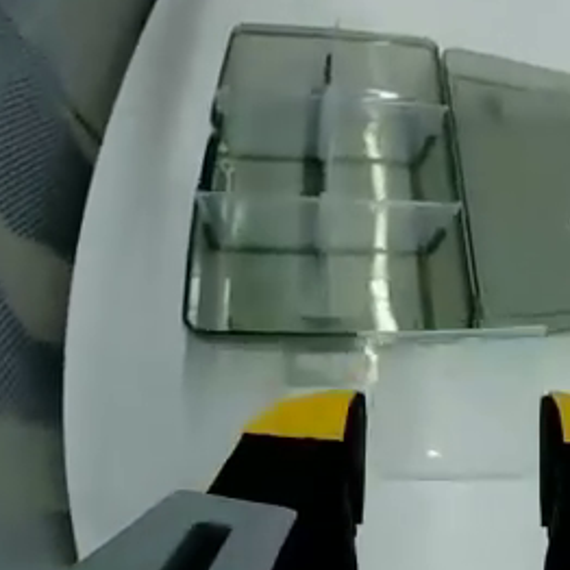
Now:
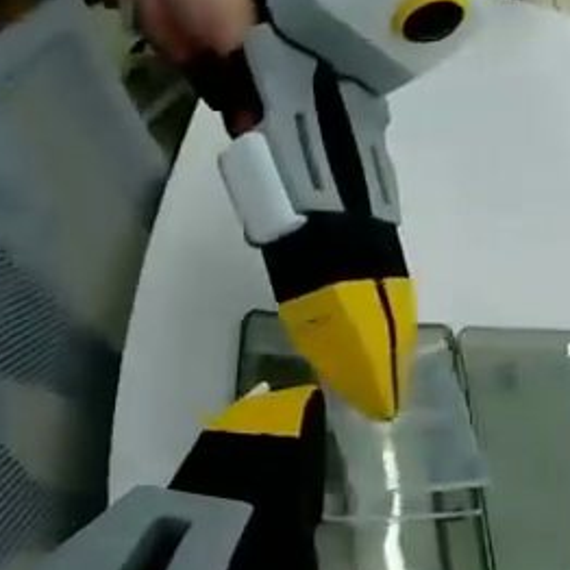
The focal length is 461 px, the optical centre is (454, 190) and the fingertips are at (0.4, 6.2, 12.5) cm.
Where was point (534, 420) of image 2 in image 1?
[523, 158]
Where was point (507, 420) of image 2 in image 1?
[495, 151]
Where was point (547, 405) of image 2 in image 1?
[537, 146]
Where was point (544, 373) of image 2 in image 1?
[534, 113]
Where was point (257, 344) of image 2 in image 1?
[242, 63]
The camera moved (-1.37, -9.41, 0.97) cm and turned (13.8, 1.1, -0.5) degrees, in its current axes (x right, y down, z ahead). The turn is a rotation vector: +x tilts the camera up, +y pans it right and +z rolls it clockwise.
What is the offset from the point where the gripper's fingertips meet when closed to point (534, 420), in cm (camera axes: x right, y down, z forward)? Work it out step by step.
Match in image 1: (523, 158)
Lens distortion: too large to triangulate
Estimated depth ~ 24.4 cm
Right of the camera ~ 4.7 cm
Down from the camera ~ 13.6 cm
From the fingertips = (right, down, depth) - fingertips = (4.7, 13.6, 24.4) - (0.4, 6.2, 12.5) = (4.3, 7.4, 11.9) cm
Between the fingers? no
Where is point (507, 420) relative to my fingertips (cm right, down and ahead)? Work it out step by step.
Match in image 1: (495, 151)
Lens distortion: too large to triangulate
Estimated depth ~ 23.9 cm
Right of the camera ~ 3.1 cm
Down from the camera ~ 13.2 cm
From the fingertips = (right, down, depth) - fingertips = (3.1, 13.2, 23.9) - (0.4, 6.2, 12.5) = (2.7, 7.0, 11.4) cm
Between the fingers? no
